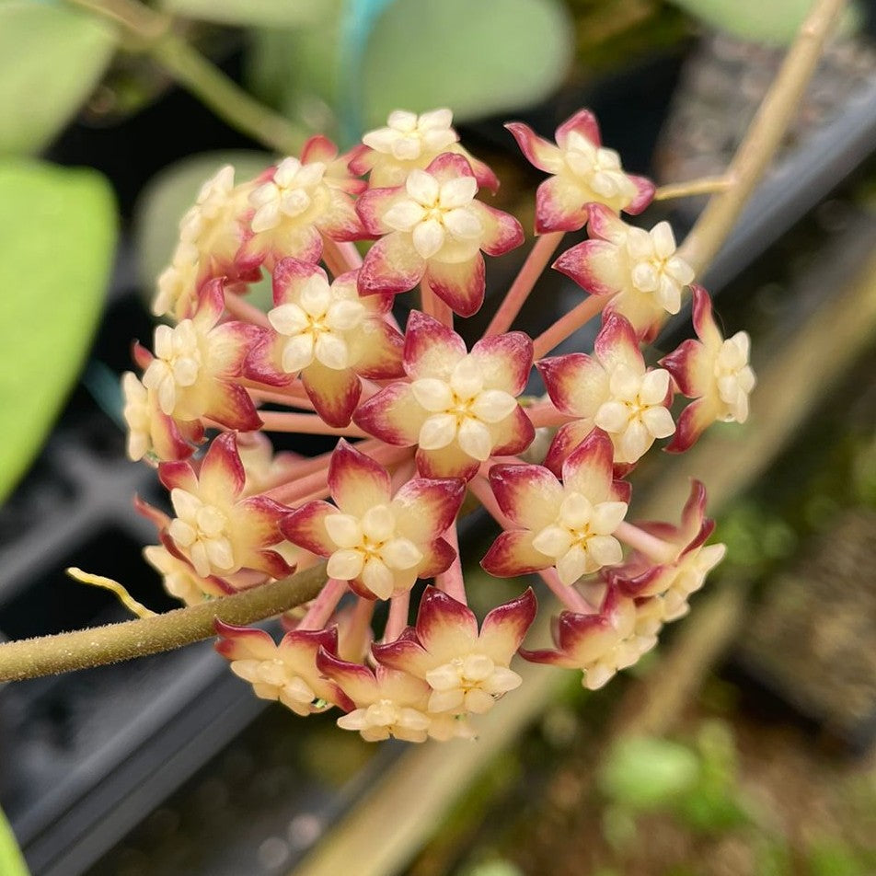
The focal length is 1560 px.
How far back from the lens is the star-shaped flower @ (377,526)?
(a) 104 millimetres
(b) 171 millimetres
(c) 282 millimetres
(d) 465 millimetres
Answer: a
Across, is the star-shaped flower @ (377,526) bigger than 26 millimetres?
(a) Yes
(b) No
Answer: b
